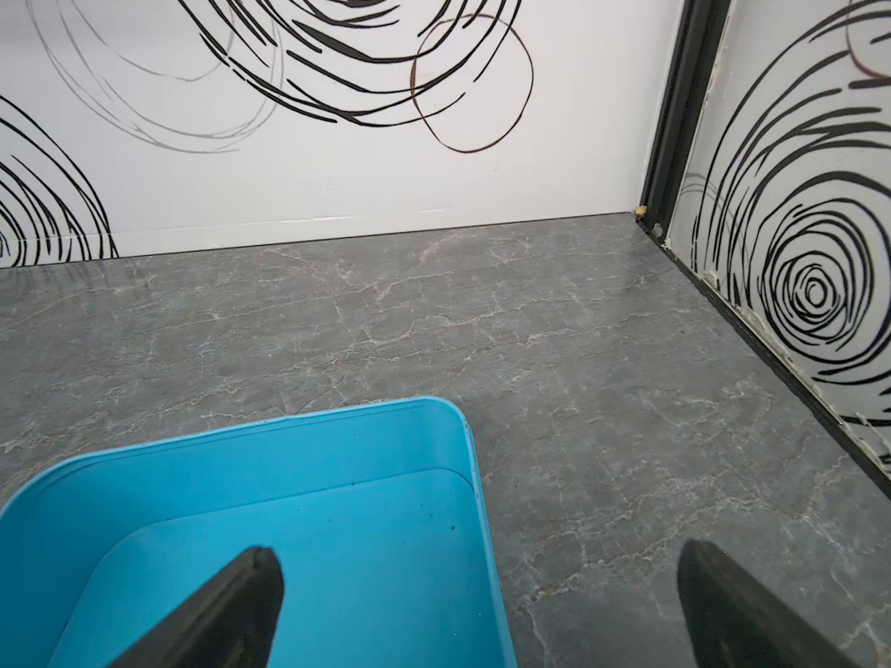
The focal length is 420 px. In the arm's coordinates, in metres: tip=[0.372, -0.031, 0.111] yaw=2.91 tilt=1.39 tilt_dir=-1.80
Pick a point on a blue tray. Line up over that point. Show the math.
Blue tray: at (281, 503)
Going straight down, the gripper lands: below the picture
Error right in the picture ≈ -0.103 m
Error up in the picture ≈ 0.078 m
Picture right, in the arm's axes = (cos(yaw), sin(yaw)) = (cos(2.91), sin(2.91)) = (-0.973, 0.230)
Picture up, in the arm's axes = (-sin(yaw), cos(yaw)) = (-0.230, -0.973)
Move = error right × picture right + error up × picture up = -0.103 × (-0.973, 0.230) + 0.078 × (-0.230, -0.973) = (0.082, -0.100) m
Goal = tip + move = (0.372, -0.031) + (0.082, -0.100) = (0.454, -0.131) m
Distance to move = √(0.082² + (-0.100)²) = 0.129 m
Lined up before the move (within 0.02 m)? 0.129 ≥ 0.02, so no
